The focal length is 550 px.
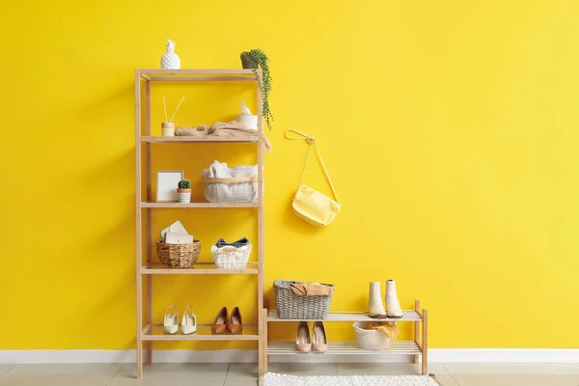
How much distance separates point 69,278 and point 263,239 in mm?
1257

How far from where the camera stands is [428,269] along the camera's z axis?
346cm

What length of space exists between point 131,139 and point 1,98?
0.85m

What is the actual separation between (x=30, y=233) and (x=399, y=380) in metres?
2.41

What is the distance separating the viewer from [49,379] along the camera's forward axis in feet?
10.4

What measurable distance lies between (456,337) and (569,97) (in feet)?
5.45

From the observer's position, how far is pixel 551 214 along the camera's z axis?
3.46m

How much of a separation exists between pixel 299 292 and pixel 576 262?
1.79 meters

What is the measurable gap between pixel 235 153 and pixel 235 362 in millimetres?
1305

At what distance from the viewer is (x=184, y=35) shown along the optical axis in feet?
11.2

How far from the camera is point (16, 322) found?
3445 millimetres

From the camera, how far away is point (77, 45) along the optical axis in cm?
342

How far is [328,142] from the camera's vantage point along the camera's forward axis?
11.3 feet

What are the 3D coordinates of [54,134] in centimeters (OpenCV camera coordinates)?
(-147, -36, 343)

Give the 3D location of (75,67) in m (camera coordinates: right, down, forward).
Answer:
(-1.33, -0.79, 3.42)

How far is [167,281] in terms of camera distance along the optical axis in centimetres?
347

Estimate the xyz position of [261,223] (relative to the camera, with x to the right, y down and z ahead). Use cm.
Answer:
(-16, 18, 317)

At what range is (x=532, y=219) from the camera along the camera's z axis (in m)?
3.46
